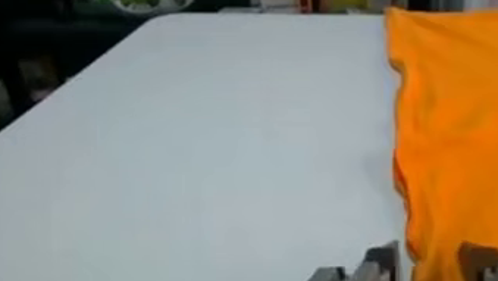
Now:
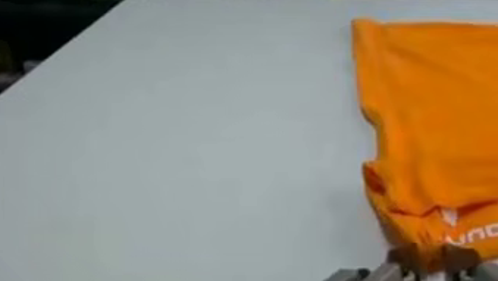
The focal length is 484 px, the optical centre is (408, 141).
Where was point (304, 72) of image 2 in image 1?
[332, 97]
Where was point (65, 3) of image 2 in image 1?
[103, 21]
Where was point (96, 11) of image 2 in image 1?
[132, 28]
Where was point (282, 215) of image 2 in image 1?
[302, 270]
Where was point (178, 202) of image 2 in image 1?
[186, 251]
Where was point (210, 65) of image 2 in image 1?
[232, 89]
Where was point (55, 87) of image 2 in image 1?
[68, 114]
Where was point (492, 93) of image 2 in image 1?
out of view
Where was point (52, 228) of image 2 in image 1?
out of view
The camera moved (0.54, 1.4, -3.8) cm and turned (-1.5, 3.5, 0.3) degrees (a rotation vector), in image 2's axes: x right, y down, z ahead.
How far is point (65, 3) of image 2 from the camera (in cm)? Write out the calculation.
Same point in image 1: (103, 21)
Lens distortion: too large to triangulate
Estimated depth ≈ 154.0 cm
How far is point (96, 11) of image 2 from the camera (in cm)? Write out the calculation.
Same point in image 1: (132, 28)
Lens distortion: small
Without the rotation = (132, 28) rotated by (1.5, -3.5, -0.3) degrees = (89, 12)
Shift in x = 89 − 96 = -7 px, too small to triangulate
Estimated depth ≈ 149.9 cm
